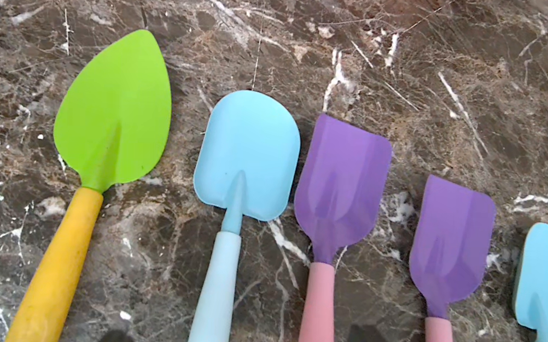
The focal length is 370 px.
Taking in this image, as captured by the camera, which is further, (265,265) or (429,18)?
(429,18)

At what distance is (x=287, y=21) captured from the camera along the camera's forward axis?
1.050 ft

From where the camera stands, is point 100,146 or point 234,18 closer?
point 100,146

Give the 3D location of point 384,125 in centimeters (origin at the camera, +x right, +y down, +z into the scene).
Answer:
(9.7, -3.9, 33.4)

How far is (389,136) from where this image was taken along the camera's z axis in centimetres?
33.4

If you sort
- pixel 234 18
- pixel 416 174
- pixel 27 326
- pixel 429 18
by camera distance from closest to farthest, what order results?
1. pixel 27 326
2. pixel 234 18
3. pixel 416 174
4. pixel 429 18

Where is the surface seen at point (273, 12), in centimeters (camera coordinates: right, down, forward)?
(-0.1, -13.2, 31.6)

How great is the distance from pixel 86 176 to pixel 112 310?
79 millimetres

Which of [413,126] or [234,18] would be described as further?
[413,126]

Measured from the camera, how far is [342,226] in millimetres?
285

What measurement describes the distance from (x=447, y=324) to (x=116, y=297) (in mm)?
236

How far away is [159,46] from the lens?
0.891 ft

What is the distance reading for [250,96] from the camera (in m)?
0.273

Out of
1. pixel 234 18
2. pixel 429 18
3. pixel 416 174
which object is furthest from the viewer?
pixel 429 18

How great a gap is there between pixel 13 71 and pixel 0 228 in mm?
98

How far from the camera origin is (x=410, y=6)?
1.245 ft

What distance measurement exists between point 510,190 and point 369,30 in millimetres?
194

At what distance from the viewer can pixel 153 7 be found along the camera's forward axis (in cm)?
27.6

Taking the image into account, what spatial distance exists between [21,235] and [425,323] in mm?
289

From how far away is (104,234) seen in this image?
0.233 metres

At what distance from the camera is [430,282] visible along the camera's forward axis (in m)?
0.303

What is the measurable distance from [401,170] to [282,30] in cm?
15.4

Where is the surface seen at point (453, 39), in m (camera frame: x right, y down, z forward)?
(0.185, -0.130, 0.391)
